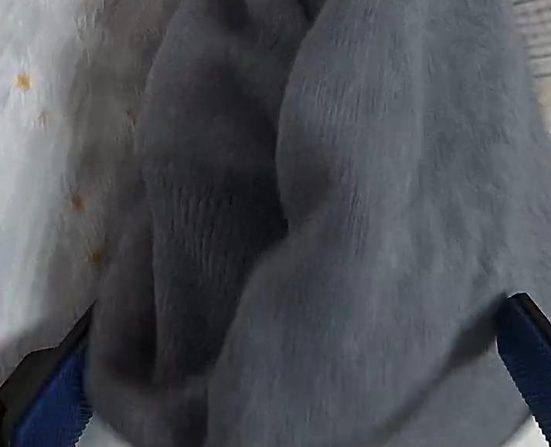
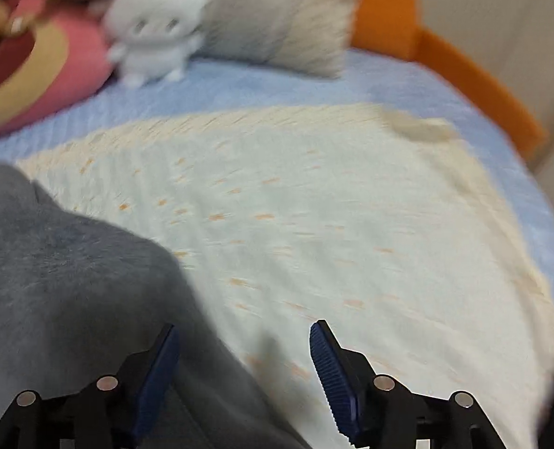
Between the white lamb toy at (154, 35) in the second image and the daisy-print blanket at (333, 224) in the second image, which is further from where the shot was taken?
the white lamb toy
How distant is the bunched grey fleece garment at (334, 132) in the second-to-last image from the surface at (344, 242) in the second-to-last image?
approx. 1.9cm
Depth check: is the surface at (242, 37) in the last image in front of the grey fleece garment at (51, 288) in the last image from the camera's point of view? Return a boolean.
false
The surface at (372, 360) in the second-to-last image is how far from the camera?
approx. 8.6cm
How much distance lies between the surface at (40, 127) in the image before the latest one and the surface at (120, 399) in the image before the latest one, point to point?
approx. 7.3cm
